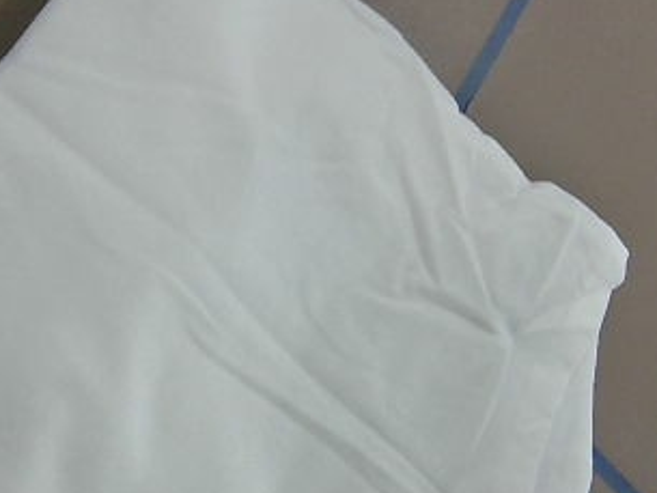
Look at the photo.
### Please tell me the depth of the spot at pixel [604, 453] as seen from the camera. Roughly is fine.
Approximately 53 centimeters

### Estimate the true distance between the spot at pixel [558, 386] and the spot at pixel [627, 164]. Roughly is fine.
Approximately 13 centimeters

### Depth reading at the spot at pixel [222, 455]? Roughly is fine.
Approximately 38 centimeters

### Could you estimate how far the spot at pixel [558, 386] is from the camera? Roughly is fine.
Approximately 50 centimeters

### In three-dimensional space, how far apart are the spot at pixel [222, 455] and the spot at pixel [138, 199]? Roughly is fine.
Approximately 10 centimeters

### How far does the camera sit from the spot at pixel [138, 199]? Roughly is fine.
Approximately 36 centimeters

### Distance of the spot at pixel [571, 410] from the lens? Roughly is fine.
Approximately 50 centimeters

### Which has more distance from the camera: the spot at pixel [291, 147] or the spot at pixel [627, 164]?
The spot at pixel [627, 164]

